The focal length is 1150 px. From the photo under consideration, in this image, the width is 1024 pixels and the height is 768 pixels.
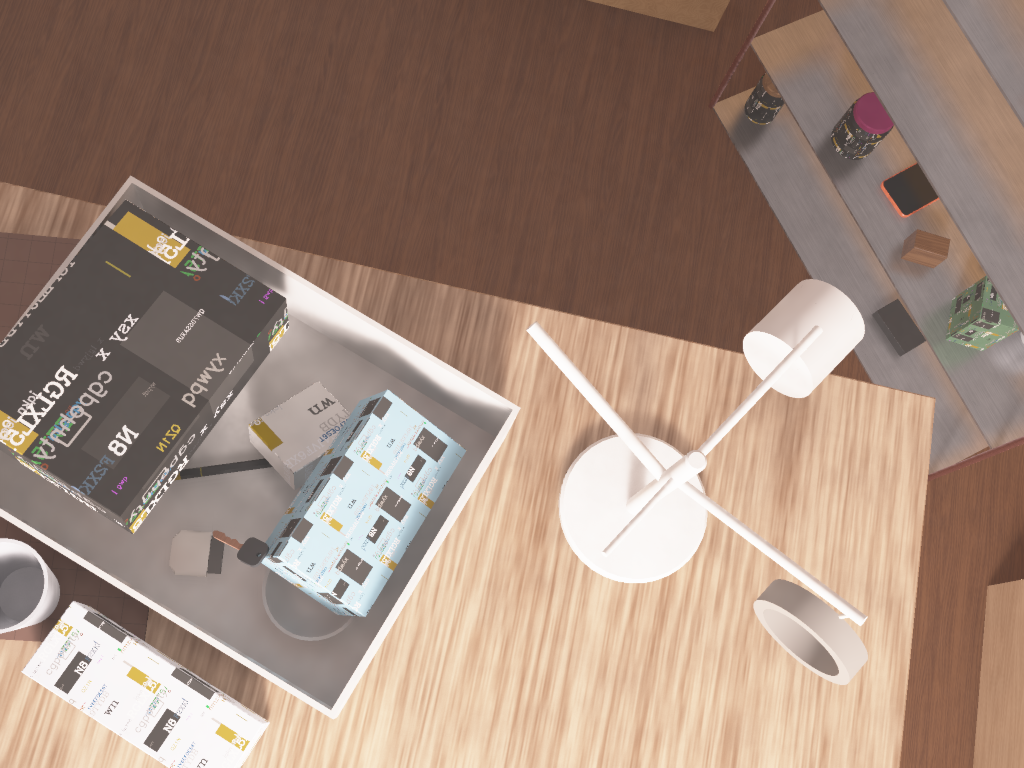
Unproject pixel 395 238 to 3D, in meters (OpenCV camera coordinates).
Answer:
(-0.216, -0.270, 2.135)

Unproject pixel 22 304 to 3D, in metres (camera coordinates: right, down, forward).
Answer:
(-0.465, -0.076, 1.093)

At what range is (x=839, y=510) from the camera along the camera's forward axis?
1.137 meters

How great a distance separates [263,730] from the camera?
1.004 meters

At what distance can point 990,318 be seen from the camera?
1.840 metres

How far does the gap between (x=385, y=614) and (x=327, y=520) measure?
0.146 metres

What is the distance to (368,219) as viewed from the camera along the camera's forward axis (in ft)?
7.017

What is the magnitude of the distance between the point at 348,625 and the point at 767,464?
1.430 ft

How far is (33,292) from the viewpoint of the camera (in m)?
1.097

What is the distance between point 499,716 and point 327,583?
8.74 inches

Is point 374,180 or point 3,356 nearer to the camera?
point 3,356

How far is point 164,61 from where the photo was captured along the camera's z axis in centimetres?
217.4

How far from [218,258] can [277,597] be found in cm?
30.7

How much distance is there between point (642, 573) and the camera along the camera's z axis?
3.552 ft

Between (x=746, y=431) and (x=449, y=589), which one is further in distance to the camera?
(x=746, y=431)

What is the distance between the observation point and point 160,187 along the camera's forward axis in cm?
210.7

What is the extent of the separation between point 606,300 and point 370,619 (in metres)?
1.202

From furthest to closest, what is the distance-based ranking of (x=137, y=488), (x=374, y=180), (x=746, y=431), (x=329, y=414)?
(x=374, y=180) → (x=746, y=431) → (x=329, y=414) → (x=137, y=488)

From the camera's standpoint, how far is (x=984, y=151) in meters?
1.784

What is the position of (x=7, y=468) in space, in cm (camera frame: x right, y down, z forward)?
(-46.0, 7.7, 104.9)

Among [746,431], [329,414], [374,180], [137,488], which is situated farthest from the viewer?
[374,180]

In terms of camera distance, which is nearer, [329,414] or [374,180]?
[329,414]

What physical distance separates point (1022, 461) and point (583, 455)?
4.551 ft
